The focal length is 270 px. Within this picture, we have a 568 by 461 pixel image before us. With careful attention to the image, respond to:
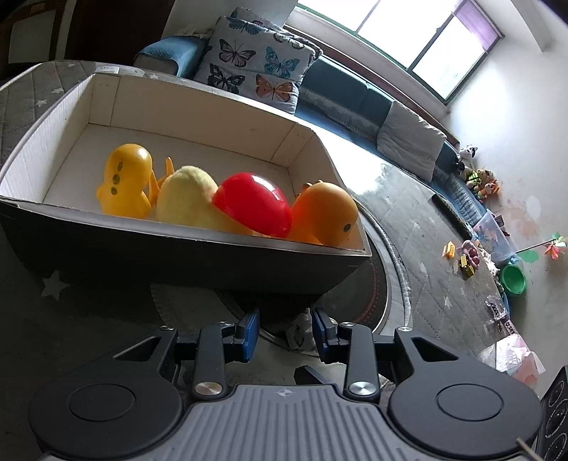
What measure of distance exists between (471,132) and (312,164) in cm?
278.1

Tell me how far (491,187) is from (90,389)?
2.594m

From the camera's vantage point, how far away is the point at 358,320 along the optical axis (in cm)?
25.6

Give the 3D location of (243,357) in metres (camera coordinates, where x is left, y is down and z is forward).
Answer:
(0.018, 0.045, 0.102)

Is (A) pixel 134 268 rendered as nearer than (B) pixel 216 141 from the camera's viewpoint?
Yes

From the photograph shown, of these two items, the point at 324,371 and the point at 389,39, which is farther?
the point at 389,39

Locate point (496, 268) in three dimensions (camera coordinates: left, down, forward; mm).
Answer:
(-1543, 136, 1479)

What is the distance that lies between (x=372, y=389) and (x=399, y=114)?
82.31 inches

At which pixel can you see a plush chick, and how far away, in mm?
(186, 195), 163 mm

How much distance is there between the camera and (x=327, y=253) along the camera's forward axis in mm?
181

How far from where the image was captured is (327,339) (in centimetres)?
10.9

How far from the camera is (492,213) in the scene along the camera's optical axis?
5.327ft

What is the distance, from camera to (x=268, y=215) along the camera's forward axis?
0.170m

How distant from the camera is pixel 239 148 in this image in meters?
0.303

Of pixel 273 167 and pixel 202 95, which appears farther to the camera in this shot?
pixel 273 167

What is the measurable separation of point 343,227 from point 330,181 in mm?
99

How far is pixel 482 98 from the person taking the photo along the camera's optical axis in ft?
6.065

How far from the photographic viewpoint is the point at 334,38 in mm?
1766
